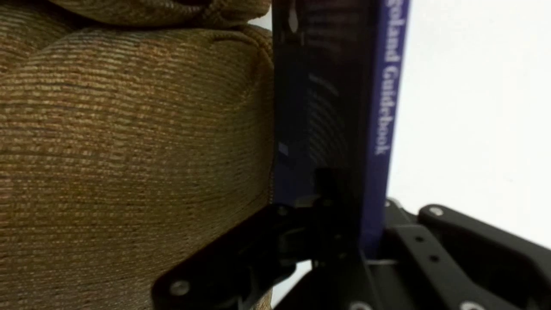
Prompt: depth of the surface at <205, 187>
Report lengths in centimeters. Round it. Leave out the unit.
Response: 18

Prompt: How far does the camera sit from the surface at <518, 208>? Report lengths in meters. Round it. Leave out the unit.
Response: 0.39

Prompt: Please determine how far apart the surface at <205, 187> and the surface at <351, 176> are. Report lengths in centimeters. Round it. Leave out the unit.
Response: 10

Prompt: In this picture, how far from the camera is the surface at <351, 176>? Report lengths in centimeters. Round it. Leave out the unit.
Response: 11

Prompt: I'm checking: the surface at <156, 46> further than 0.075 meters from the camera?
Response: Yes.

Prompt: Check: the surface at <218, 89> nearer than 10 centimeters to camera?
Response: No.

